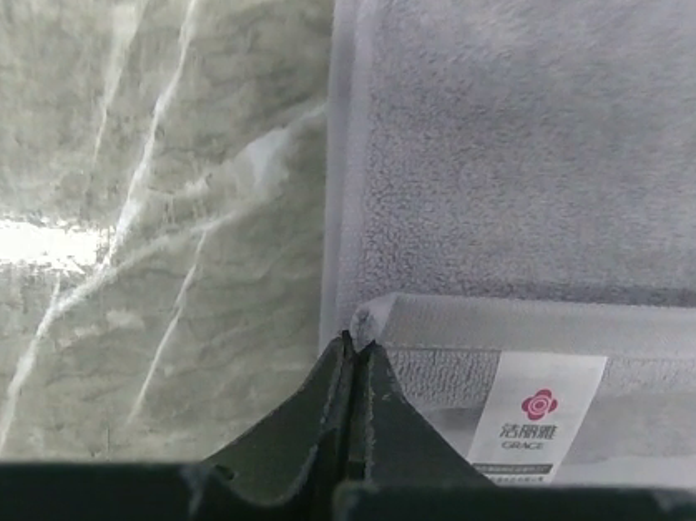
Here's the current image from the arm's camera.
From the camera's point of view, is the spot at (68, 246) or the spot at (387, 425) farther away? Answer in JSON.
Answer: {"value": "spot at (68, 246)"}
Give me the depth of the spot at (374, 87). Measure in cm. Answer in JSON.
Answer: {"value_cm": 16.3}
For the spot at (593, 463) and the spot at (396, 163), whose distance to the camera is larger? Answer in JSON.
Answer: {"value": "spot at (593, 463)"}
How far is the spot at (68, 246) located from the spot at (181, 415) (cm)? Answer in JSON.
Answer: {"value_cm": 5.6}
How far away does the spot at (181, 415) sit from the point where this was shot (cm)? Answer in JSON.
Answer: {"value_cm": 18.5}
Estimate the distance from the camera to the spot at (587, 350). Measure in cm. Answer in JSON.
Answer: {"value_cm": 17.6}
